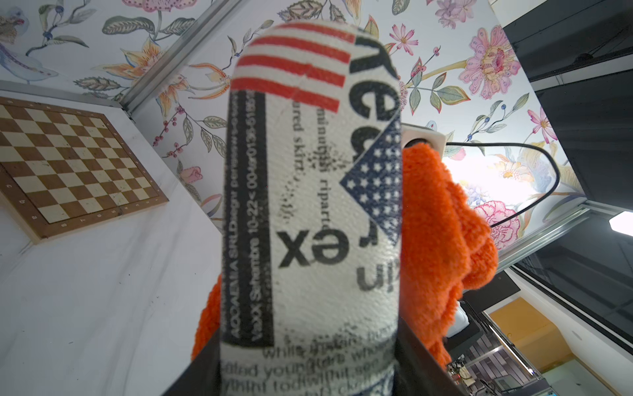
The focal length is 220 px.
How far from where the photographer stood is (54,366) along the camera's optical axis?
261 millimetres

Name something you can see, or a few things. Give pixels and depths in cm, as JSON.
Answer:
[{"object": "flag-and-newsprint eyeglass case", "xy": [308, 205], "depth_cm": 6.2}]

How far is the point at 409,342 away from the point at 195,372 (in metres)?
0.069

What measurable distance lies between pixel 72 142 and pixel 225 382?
0.572 metres

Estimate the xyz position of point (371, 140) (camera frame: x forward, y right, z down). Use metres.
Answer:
(0.066, 0.017, -0.015)

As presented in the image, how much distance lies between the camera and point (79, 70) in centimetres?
50.5

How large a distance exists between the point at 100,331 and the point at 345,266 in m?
0.429

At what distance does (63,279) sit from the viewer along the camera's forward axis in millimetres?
309

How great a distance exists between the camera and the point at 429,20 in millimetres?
595

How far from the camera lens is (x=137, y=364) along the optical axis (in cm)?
32.5

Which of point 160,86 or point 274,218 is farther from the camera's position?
point 160,86

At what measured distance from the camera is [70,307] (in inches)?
11.80

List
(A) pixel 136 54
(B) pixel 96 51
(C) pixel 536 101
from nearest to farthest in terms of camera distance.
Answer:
(B) pixel 96 51, (A) pixel 136 54, (C) pixel 536 101

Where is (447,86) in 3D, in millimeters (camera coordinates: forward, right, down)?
(624, 376, -280)

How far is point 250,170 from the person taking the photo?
0.061 meters

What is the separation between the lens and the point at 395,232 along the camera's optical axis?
67 millimetres

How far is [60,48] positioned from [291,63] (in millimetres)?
674

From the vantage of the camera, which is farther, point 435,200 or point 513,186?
point 513,186
